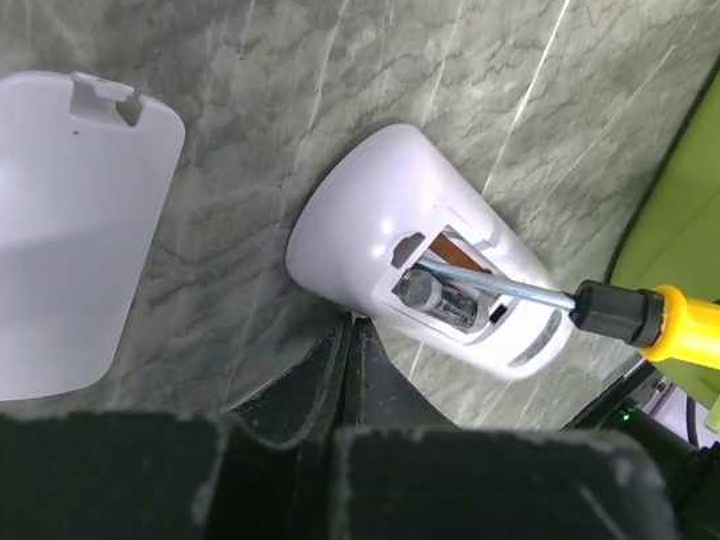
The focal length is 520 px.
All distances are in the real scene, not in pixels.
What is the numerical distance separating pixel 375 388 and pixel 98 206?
0.183 ft

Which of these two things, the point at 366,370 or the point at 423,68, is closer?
the point at 366,370

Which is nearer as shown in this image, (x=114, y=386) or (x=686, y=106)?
(x=114, y=386)

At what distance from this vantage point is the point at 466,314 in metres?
0.14

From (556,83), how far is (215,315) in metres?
0.12

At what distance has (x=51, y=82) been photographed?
7.2 cm

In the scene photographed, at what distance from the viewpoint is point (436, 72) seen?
0.13 meters

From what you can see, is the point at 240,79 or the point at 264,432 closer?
the point at 264,432

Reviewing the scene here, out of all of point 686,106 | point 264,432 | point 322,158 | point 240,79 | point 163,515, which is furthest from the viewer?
point 686,106

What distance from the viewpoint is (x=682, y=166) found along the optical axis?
0.24 metres

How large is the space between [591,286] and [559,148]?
0.243ft

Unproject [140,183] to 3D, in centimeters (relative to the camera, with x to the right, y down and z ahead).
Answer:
(-3.7, -1.5, 8.8)

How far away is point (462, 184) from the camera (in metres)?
0.13

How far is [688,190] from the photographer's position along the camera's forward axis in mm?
233

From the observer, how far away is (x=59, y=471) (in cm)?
3.2

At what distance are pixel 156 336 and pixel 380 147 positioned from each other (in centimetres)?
6.4

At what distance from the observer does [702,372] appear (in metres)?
0.23

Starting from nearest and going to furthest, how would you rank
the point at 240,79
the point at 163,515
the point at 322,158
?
the point at 163,515
the point at 240,79
the point at 322,158

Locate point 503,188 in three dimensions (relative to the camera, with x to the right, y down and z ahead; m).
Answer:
(0.048, -0.027, 0.171)

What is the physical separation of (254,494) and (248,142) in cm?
7.7

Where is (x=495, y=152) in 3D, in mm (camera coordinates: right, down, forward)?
(42, -36, 159)

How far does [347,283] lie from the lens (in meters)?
0.12
